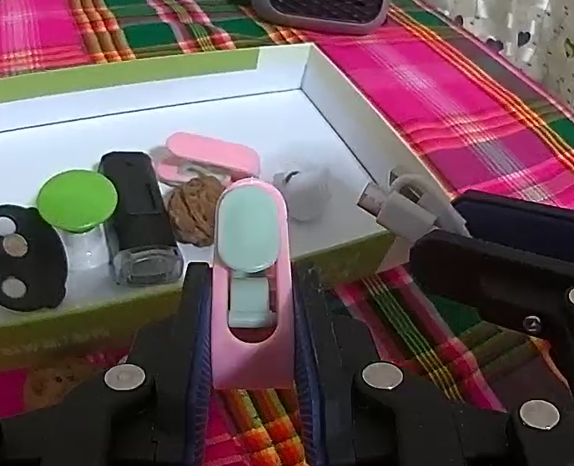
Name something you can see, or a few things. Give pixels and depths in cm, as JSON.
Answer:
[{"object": "black case", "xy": [138, 222], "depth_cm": 20.6}, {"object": "pink case", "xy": [213, 156], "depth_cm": 23.9}, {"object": "black oval disc", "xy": [18, 258], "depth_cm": 18.1}, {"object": "green-lidded jar", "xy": [77, 202], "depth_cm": 19.5}, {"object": "walnut", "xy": [193, 212], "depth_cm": 21.4}, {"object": "green-and-white box", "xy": [117, 93], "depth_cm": 26.7}]

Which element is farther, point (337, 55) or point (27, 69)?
point (337, 55)

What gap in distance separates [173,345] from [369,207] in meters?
0.073

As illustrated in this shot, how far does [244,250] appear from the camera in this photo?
116mm

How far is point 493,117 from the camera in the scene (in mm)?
358

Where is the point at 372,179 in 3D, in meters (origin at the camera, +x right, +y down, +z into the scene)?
(0.048, -0.029, 0.284)

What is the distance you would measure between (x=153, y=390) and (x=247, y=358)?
3.0 cm

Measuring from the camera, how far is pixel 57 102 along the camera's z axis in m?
0.253

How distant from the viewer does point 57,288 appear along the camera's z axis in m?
0.190

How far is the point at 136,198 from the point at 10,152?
0.294 ft

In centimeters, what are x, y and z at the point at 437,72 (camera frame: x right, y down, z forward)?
(12.5, -12.7, 39.3)

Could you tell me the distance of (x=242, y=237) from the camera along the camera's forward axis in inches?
4.63

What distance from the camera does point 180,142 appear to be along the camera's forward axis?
0.237 metres

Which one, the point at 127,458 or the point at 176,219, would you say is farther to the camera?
the point at 176,219

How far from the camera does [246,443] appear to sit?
0.177 m

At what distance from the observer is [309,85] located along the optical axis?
12.53 inches

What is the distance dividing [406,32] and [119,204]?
1.112 feet

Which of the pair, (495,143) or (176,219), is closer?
(176,219)
